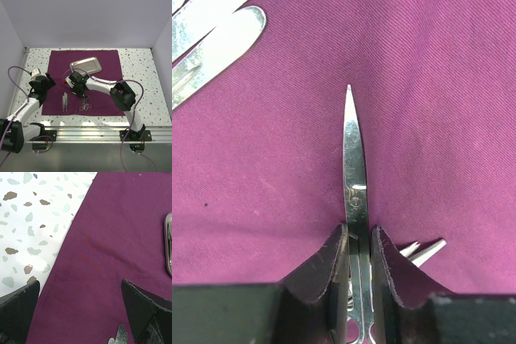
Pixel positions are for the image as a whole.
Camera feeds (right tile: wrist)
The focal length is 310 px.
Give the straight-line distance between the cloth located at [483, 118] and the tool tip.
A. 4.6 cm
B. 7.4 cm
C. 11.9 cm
B.
